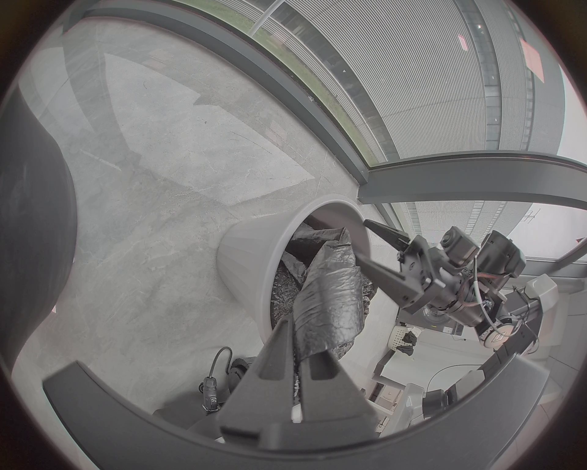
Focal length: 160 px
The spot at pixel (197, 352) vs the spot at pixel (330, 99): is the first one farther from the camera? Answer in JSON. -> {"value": false}
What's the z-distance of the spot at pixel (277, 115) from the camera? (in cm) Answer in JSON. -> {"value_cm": 38.5}
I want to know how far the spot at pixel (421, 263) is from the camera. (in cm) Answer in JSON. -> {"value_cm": 14.3}
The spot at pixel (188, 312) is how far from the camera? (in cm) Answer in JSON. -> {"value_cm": 27.3}
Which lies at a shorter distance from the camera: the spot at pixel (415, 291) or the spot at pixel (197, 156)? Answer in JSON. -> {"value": "spot at pixel (415, 291)"}
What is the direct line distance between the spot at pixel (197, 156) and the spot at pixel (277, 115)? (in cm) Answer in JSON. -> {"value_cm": 26.5}
